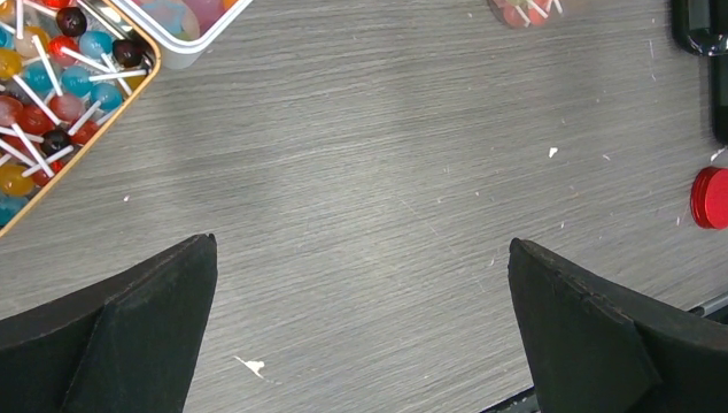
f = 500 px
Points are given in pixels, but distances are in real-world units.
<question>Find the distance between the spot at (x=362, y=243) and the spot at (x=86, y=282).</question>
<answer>~16.4 centimetres.</answer>
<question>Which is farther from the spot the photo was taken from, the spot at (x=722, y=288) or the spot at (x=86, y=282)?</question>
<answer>The spot at (x=722, y=288).</answer>
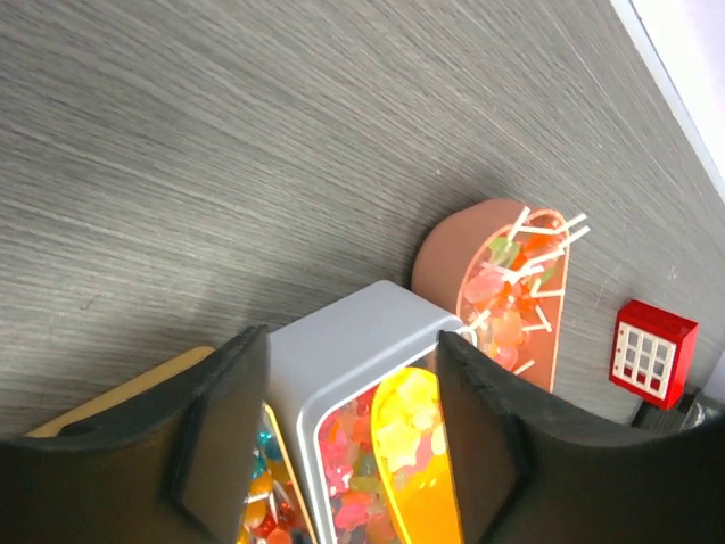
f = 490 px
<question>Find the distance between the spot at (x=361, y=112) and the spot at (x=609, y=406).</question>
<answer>~51.7 centimetres.</answer>
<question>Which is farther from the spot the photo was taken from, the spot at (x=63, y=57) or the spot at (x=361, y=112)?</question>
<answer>The spot at (x=361, y=112).</answer>
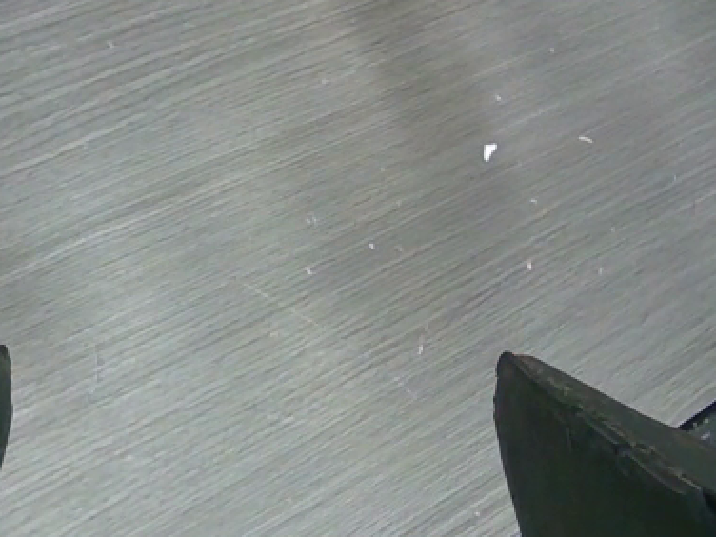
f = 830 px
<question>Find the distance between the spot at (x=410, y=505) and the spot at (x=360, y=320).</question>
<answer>~9.4 centimetres.</answer>
